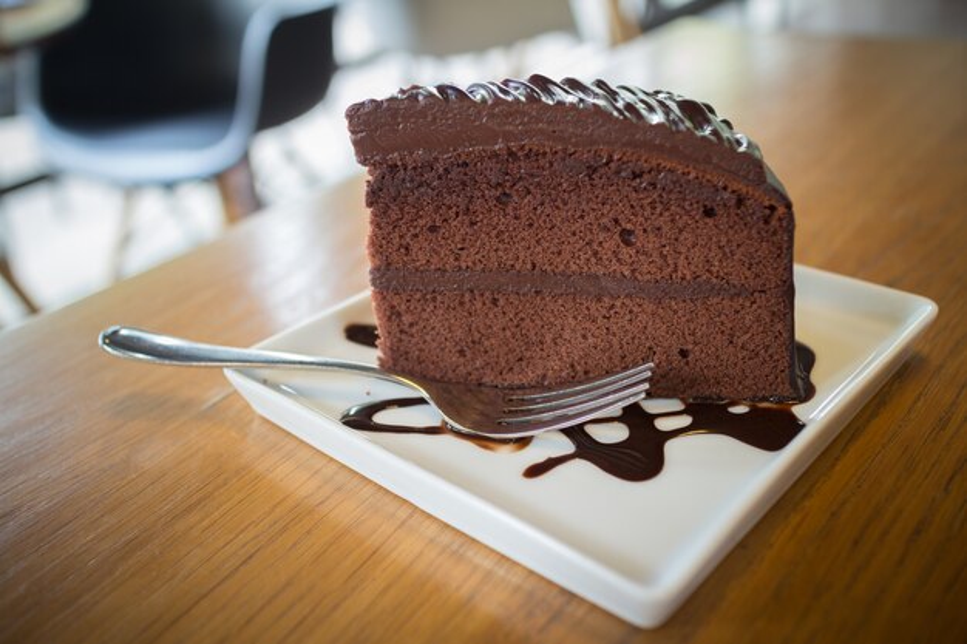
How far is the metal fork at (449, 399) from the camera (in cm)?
38.3
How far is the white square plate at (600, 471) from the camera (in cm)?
34.1
